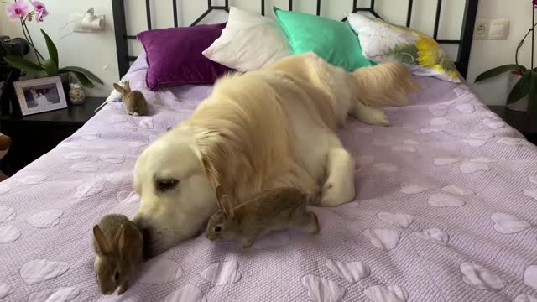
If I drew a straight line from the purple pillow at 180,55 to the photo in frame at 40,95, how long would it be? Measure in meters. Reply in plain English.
~0.65m
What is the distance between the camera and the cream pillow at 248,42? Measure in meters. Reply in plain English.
Somewhere near 2.69m.
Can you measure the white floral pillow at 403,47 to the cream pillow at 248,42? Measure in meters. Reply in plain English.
Around 0.61m.
